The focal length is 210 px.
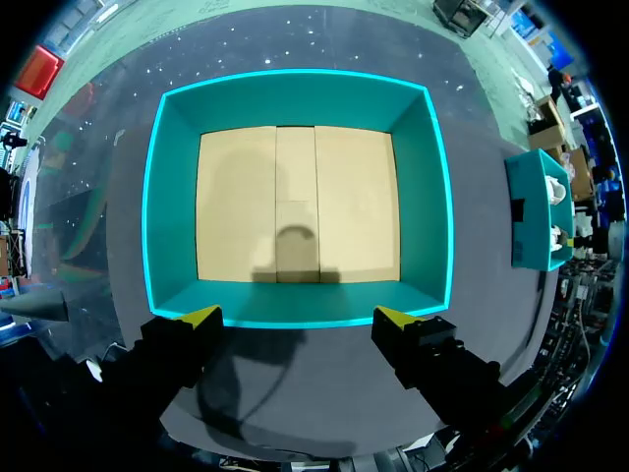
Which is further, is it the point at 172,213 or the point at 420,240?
the point at 420,240

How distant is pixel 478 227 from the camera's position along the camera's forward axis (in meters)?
0.35

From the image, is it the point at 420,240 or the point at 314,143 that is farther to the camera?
the point at 314,143

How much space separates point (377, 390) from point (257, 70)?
737 millimetres

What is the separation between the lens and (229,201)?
1.075ft

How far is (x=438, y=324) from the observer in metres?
0.07

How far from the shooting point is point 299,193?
0.33m

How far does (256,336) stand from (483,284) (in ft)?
1.70

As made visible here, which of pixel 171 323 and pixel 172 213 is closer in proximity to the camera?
pixel 171 323

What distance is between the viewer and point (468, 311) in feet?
1.16

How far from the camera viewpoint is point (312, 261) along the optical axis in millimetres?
334

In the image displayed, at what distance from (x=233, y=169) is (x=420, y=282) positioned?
13.76 inches

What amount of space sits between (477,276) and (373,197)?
0.32 metres

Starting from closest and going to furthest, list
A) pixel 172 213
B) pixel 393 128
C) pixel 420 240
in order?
1. pixel 172 213
2. pixel 420 240
3. pixel 393 128

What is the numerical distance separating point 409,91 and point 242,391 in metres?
0.62

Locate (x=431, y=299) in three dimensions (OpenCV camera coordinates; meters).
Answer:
(0.165, 0.085, 0.230)

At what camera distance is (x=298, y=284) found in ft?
1.07

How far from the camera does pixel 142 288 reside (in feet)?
1.07

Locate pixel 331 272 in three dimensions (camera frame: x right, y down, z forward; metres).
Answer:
(0.040, 0.061, 0.334)

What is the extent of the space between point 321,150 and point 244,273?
0.24 metres

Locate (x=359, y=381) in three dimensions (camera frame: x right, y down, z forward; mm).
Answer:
(108, 303, 346)

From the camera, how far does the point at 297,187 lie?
331mm

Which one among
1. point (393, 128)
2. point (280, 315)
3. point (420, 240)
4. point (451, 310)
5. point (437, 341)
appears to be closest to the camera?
point (437, 341)
